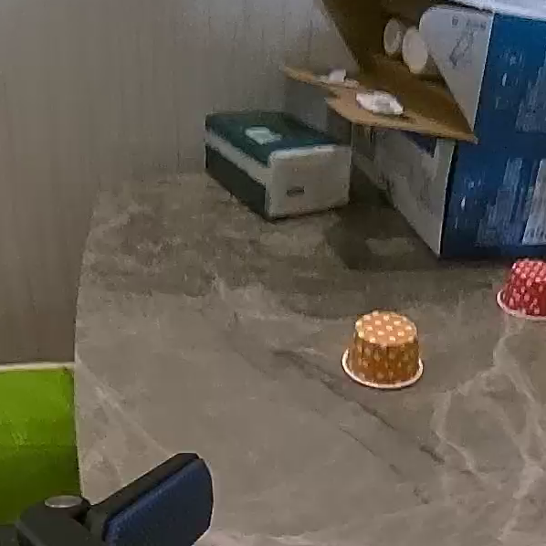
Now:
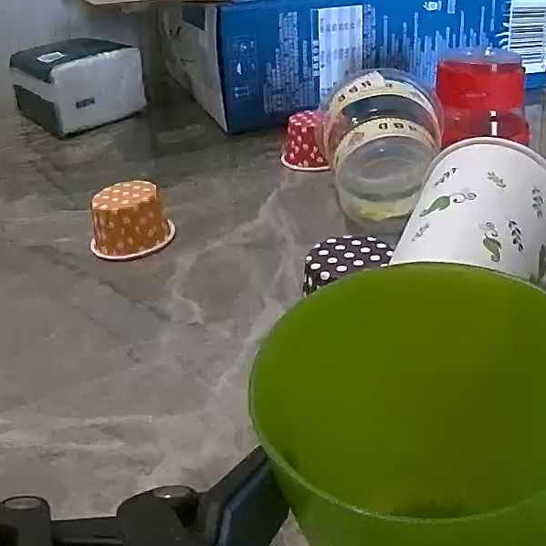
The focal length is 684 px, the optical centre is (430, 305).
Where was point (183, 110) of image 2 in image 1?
[377, 213]
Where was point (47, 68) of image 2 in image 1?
[262, 150]
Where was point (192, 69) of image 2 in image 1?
[401, 181]
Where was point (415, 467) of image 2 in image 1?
out of view
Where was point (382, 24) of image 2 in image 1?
out of view
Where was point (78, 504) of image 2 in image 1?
out of view
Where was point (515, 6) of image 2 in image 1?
out of view
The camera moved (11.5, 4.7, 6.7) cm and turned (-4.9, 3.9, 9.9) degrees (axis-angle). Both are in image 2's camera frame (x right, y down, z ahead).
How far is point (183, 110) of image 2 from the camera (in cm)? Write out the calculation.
In image 1: (377, 213)
Lens distortion: too large to triangulate
Estimated depth ~ 56.9 cm
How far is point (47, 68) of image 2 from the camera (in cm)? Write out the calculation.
In image 1: (262, 150)
Lens distortion: too large to triangulate
Estimated depth ~ 49.2 cm
